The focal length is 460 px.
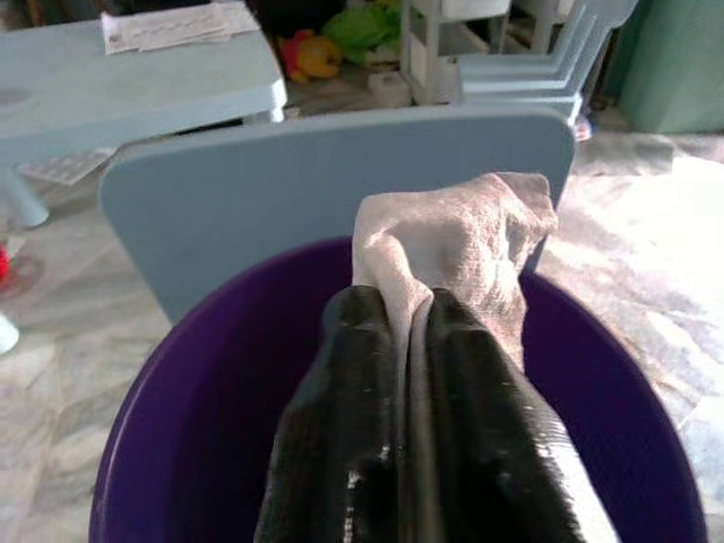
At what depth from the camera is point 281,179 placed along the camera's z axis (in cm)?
34.2

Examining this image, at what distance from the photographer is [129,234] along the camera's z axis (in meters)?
0.345

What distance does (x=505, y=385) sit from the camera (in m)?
0.065

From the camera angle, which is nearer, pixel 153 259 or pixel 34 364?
pixel 153 259

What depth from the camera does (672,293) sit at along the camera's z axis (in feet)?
3.375

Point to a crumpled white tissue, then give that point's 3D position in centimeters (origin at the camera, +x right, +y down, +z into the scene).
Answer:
(457, 242), at (2.3, -0.7, 11.4)

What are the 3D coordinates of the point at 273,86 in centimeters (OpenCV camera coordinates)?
(-15.6, -32.1, 79.0)

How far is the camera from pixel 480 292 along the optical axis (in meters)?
0.118

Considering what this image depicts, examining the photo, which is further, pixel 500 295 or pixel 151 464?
pixel 151 464

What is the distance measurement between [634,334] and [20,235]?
150.1cm

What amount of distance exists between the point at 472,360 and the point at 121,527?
0.696 feet

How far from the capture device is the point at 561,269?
1074 millimetres

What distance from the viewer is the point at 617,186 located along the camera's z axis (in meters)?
1.281

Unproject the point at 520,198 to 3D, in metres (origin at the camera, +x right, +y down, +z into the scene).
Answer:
(0.048, -0.023, 0.140)

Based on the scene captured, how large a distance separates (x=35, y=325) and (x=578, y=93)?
136.7cm

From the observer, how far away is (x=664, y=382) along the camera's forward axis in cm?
89.1

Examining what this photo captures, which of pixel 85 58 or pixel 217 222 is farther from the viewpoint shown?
pixel 85 58

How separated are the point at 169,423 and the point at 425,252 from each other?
21.0 centimetres
